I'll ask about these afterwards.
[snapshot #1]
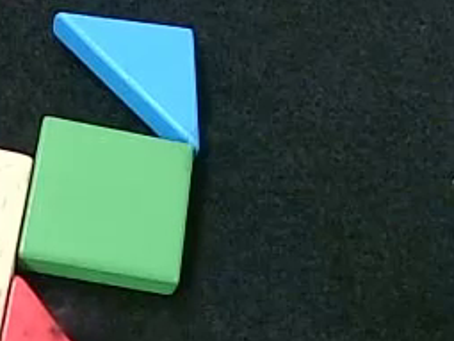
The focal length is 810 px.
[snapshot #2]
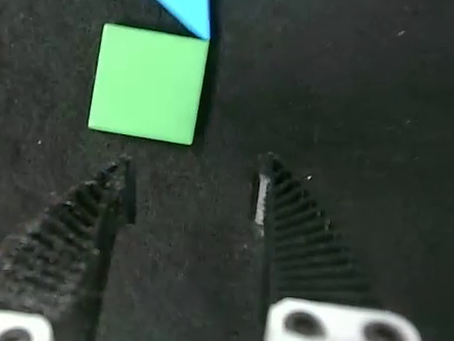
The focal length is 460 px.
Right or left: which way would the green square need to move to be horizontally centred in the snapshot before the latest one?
right

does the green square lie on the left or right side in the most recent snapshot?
left

